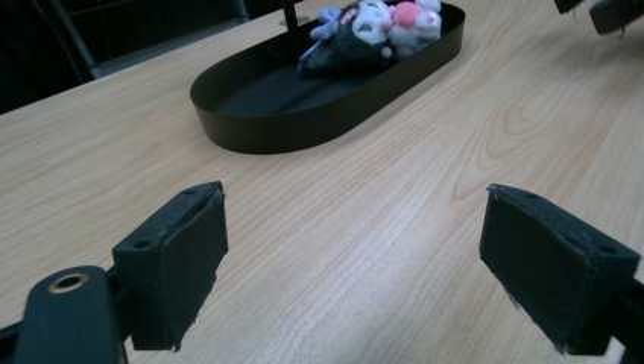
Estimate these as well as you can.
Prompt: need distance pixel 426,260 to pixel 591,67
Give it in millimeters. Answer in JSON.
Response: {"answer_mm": 245}

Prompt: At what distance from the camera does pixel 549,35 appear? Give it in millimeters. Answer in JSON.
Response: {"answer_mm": 330}

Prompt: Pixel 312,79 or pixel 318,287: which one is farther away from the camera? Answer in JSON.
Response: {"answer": "pixel 312,79"}

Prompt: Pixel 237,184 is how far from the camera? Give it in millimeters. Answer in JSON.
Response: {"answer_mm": 218}

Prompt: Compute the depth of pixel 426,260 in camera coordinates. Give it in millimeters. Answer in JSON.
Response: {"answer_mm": 155}

